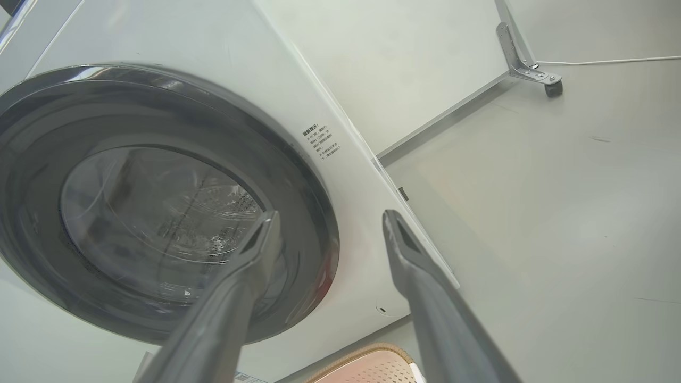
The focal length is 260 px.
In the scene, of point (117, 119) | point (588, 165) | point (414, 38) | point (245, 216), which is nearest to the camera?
point (117, 119)

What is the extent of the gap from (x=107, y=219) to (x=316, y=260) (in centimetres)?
33.8

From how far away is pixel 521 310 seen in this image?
1.617 ft

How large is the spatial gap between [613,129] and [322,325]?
85.1 centimetres

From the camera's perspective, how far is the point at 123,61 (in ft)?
0.92

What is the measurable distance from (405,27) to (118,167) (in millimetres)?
872

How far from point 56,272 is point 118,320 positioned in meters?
0.13

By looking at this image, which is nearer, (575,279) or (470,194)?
(575,279)

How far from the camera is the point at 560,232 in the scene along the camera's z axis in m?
0.54

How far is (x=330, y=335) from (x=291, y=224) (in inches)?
13.43

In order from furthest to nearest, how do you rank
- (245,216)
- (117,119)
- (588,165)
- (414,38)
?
(414,38), (588,165), (245,216), (117,119)

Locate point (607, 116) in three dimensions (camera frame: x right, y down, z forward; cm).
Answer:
(69.7, -24.9, 65.0)

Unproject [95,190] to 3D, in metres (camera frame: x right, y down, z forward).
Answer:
(-0.357, -0.030, 0.368)

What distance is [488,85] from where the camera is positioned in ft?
3.08

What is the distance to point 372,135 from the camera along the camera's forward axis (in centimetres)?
102.5

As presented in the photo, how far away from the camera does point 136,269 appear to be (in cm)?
45.0

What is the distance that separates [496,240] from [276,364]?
0.62 m

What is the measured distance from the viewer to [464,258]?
64.6 centimetres

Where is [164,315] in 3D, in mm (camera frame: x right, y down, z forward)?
(-326, 193, 474)

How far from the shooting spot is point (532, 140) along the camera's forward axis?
758 mm

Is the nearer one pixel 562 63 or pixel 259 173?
pixel 259 173

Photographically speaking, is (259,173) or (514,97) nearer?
(259,173)

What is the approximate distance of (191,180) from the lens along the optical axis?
394 millimetres
